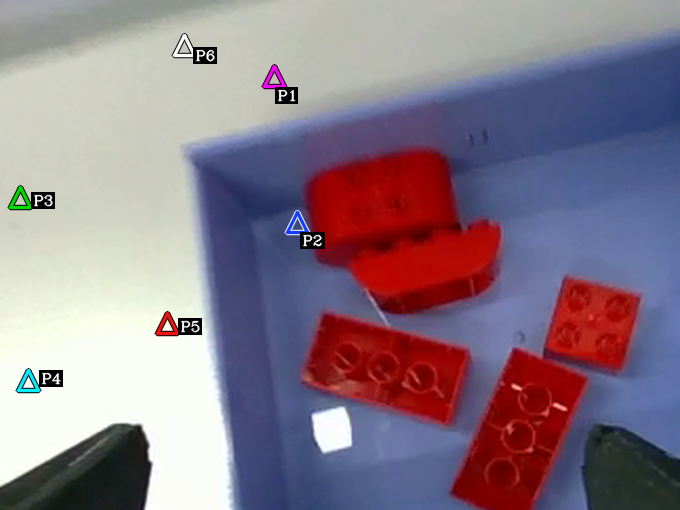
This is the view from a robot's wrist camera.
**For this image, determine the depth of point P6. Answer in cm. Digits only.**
43.2

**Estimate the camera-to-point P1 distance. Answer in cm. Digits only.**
41.5

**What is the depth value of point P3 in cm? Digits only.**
42.4

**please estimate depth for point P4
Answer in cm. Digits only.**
39.2

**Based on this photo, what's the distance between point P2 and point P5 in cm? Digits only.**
7.7

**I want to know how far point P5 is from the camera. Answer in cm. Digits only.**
38.7

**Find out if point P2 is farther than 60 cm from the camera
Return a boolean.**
false

